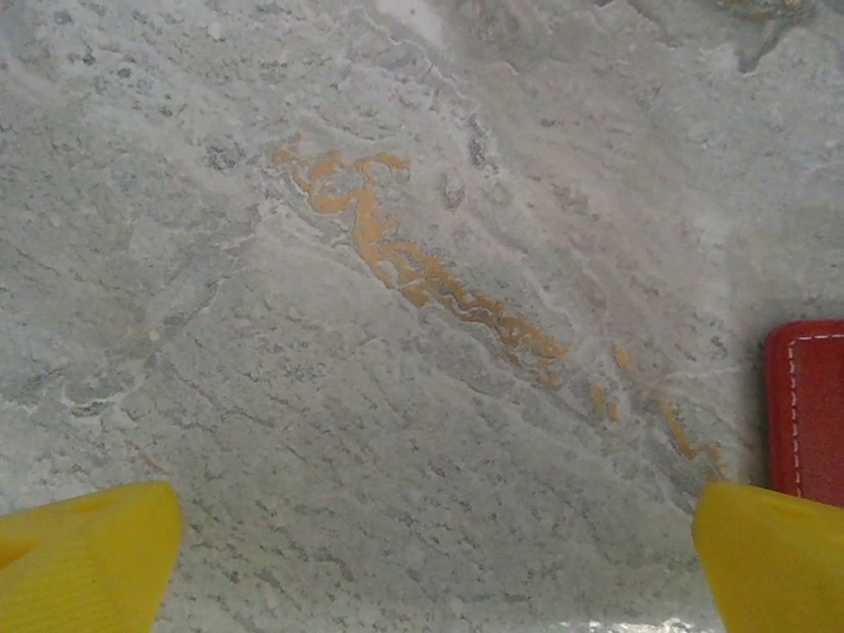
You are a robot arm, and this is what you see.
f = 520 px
the red card holder located at <805, 350> less than 10 centimeters from the end effector fingertips
(Y/N)
Answer: Y.
